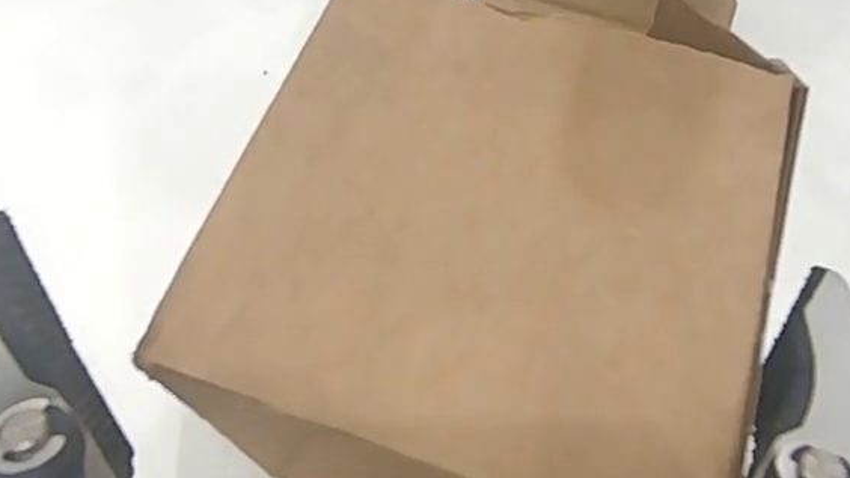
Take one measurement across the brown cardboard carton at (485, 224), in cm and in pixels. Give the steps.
True size ≈ 8.0 cm
Edge pixels: (252, 136), (763, 329)
Size in pixels = √((763 − 252)² + (329 − 136)²) = 546 px
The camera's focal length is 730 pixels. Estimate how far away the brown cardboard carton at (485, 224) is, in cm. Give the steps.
Depth = focal length × true size / size in pixels = 730 × 8.0 / 546 = 10.7 cm
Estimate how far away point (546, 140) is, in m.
0.11
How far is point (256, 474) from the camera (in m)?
0.17
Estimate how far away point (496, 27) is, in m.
0.12
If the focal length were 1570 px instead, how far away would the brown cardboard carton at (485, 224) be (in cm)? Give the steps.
Depth = focal length × true size / size in pixels = 1570 × 8.0 / 546 = 23.0 cm
